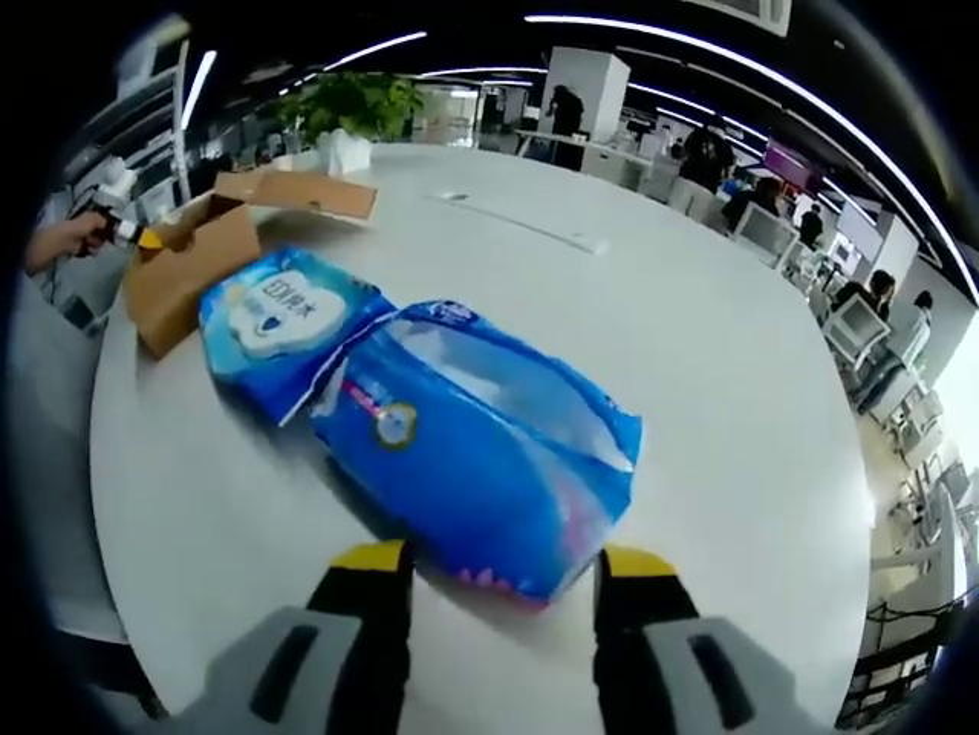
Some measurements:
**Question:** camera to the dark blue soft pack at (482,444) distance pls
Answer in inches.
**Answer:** 4.1 inches

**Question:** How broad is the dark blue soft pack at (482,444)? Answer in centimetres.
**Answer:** 8.0 centimetres

